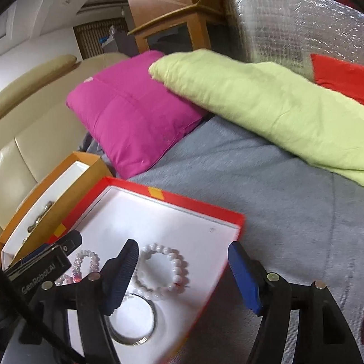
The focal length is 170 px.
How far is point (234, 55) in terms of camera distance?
0.679 meters

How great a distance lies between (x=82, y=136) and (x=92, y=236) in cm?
36.9

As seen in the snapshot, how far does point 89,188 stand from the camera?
0.295 meters

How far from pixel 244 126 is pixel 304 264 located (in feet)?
0.828

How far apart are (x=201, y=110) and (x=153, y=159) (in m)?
0.164

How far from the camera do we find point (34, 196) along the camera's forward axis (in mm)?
332

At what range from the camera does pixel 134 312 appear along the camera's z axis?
13.8 centimetres

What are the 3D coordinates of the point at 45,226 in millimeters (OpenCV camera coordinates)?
(-246, 73, 230)

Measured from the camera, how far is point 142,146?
1.086 feet

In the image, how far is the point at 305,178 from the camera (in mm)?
229

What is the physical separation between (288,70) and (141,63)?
0.472 m

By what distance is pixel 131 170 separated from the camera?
0.327 m

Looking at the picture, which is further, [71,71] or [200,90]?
[71,71]

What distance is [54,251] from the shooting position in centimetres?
8.9

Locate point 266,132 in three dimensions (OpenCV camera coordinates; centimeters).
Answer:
(14.8, -8.9, 26.8)

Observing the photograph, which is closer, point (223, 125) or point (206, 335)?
point (206, 335)
